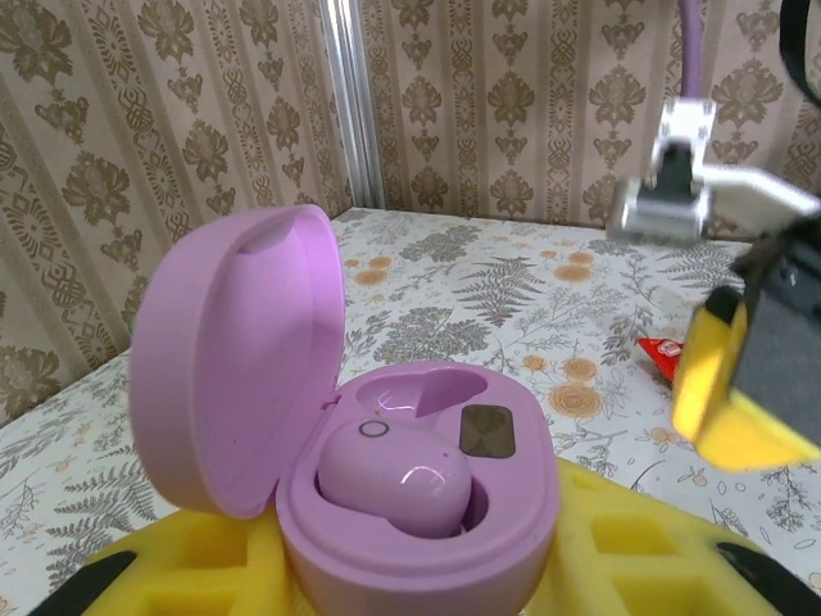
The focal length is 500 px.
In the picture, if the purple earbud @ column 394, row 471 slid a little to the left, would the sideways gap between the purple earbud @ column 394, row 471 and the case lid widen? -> no
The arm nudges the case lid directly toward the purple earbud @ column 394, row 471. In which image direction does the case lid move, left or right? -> right
